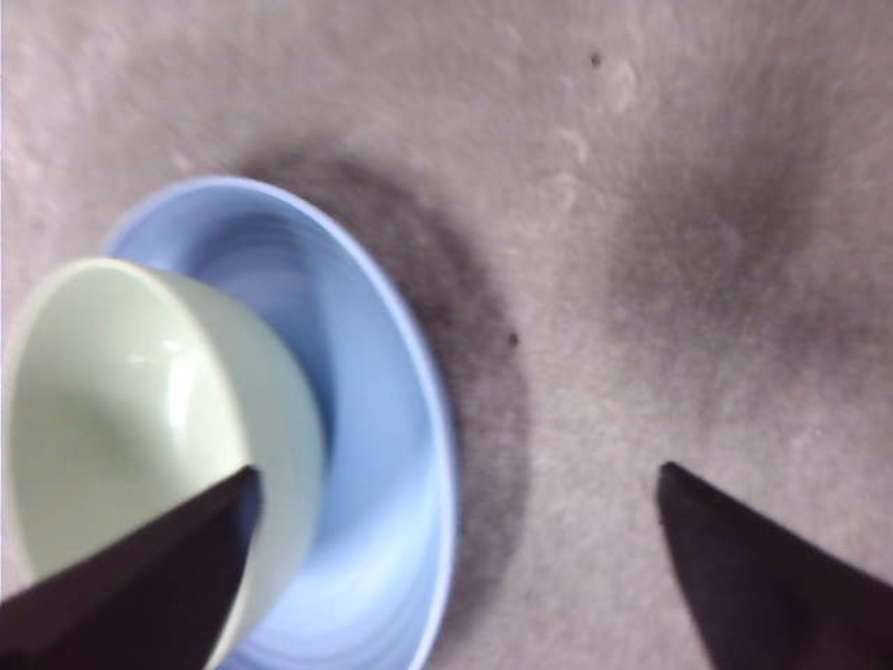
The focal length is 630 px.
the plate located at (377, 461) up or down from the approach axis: Down.
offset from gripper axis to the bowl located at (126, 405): Left 13.5 cm, down 4.8 cm.
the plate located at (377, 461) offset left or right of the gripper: Left 2.8 cm.
